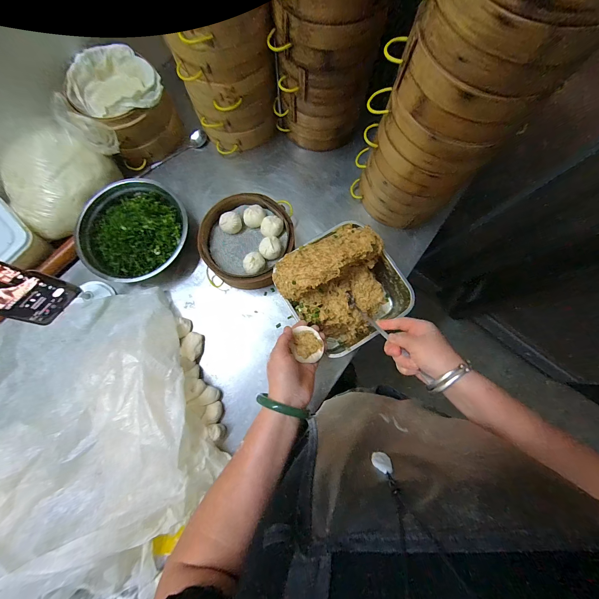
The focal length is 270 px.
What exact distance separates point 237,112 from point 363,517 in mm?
621

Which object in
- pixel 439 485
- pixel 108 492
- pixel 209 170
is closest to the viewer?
pixel 439 485

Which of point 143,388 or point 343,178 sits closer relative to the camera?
point 143,388

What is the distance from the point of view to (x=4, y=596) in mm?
395

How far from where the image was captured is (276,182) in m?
0.596

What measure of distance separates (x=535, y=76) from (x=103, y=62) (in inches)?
27.71

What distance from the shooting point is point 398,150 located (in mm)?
403

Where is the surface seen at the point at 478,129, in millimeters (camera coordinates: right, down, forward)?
(210, -199, 319)

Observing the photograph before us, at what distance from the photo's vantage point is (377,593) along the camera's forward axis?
0.492ft

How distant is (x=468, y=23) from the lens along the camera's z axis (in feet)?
0.804

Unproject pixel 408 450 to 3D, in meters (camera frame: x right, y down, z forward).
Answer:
(0.099, 0.138, 0.248)

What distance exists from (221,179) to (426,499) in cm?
63.1

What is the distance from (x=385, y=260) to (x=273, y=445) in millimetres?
351

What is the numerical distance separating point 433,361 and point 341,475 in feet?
0.652

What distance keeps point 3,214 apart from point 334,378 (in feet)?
2.250

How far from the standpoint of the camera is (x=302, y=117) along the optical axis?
52.9 cm

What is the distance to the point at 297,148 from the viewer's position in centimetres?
61.2

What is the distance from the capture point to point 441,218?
21.42 inches

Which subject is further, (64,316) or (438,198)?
(64,316)

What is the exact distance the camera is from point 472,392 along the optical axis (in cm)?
32.0

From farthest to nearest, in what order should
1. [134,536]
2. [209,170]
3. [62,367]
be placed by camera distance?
[209,170], [62,367], [134,536]

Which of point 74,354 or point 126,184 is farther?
point 126,184

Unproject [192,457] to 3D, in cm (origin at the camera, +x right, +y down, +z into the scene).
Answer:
(-17.0, 25.2, 43.2)
